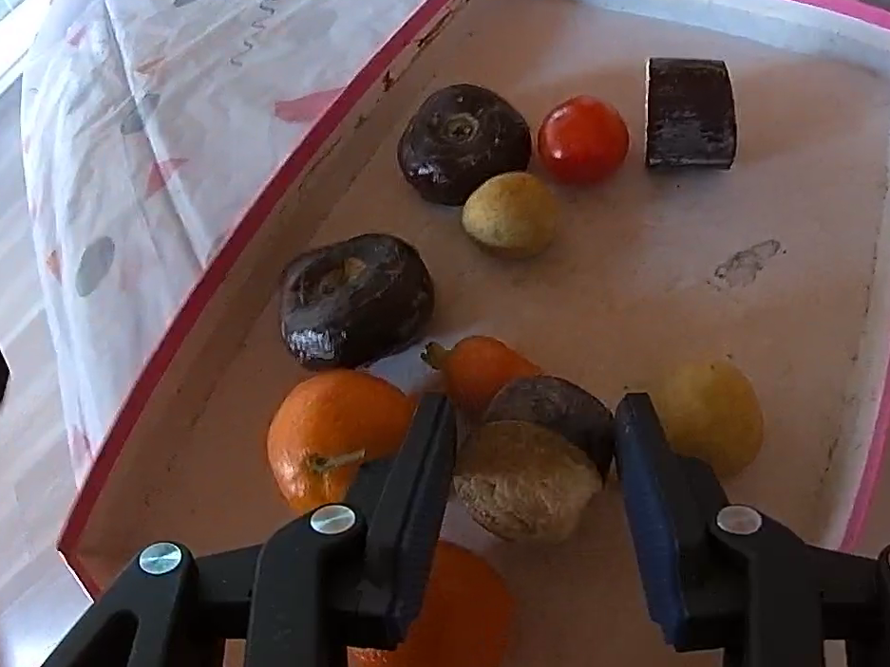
To move the dark cut chunk toward the frame edge it is already nearest, should the wrist yaw left or right?
=> Left.
From the camera's view, is the claim 'the yellowish fruit at (713, 413) is not left of the small yellow-green fruit at (511, 213)' mistaken?
=> No.
Listing them left to right as the camera sees them, which should I name first, the small yellow-green fruit at (511, 213) or the dark cut chunk?
=> The small yellow-green fruit.
If a waterline drawn on the image rose steadily from its bottom edge, which of the yellowish fruit at (713, 413) or the dark cut chunk would it reach first?
=> The yellowish fruit.
